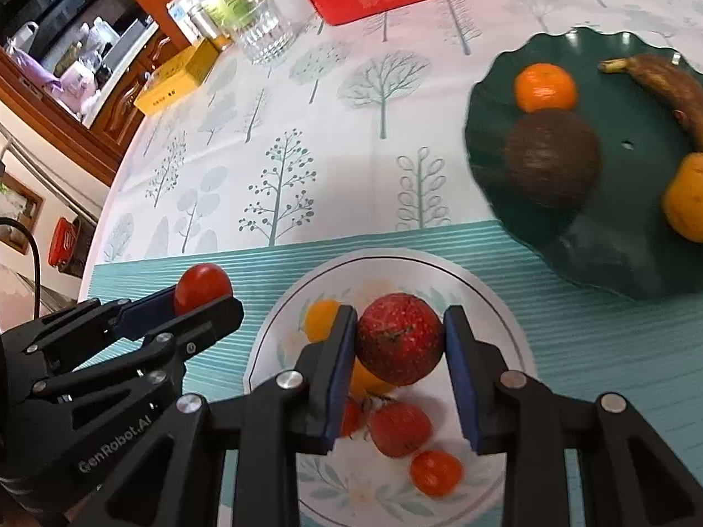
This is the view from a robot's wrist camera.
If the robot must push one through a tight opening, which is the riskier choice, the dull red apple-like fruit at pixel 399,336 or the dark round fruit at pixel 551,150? the dark round fruit
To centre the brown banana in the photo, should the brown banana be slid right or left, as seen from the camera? left
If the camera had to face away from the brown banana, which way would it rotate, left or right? left
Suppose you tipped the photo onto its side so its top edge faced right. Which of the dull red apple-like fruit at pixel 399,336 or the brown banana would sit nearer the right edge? the brown banana
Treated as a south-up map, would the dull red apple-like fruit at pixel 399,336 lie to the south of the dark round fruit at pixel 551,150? no
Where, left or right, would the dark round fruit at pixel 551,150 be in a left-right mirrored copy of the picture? left
